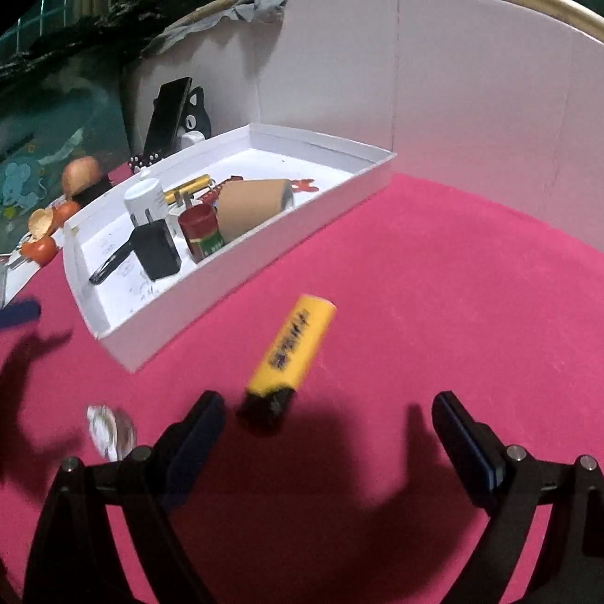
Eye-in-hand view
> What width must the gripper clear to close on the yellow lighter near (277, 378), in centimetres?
2.3 centimetres.
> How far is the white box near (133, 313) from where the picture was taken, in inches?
5.1 inches.
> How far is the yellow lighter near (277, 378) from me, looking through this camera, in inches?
5.4 inches.
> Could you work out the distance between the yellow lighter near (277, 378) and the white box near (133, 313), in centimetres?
8.7 centimetres.
